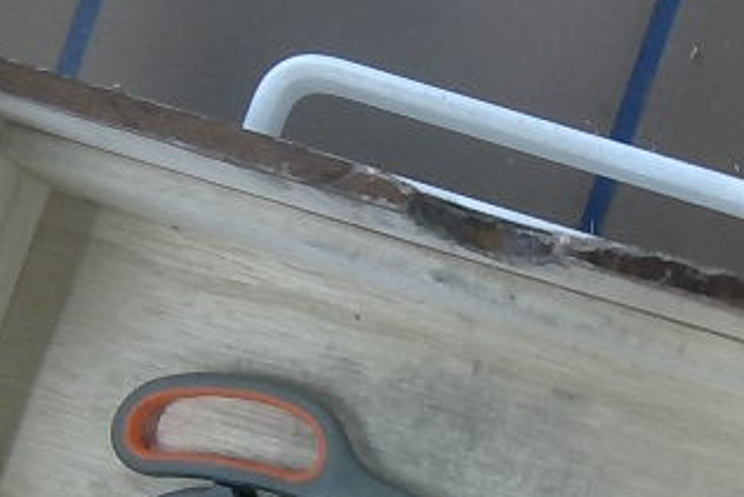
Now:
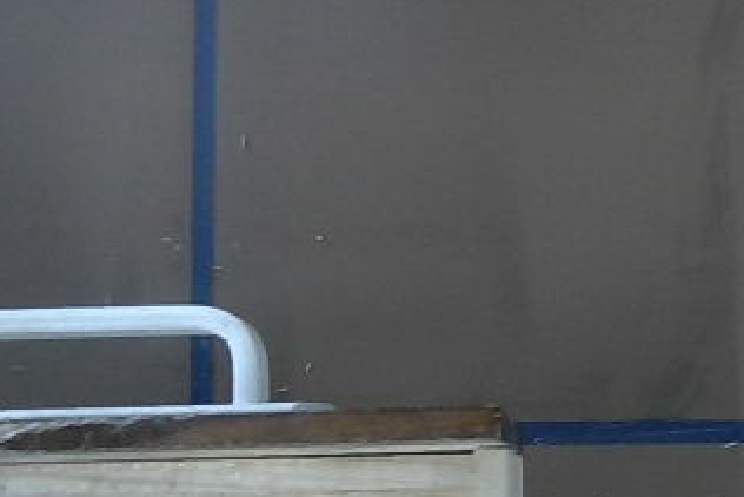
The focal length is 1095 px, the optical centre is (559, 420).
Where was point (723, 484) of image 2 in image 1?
out of view
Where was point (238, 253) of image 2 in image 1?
hidden
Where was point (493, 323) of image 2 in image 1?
out of view
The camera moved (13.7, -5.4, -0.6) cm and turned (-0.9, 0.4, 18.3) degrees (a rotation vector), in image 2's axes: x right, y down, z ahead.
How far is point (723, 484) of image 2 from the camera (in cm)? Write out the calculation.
In image 1: out of view, so can't triangulate
Depth by eye: about 46.6 cm
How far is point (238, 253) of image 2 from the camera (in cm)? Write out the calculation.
In image 1: hidden, so can't triangulate
Depth by eye: about 47.3 cm
